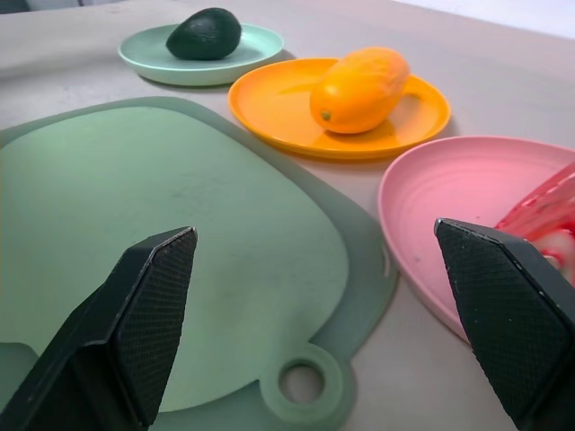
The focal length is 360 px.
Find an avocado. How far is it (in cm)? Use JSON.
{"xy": [208, 36], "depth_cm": 39.0}
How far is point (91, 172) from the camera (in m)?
0.252
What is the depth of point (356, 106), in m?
0.256
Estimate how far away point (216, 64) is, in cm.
40.6
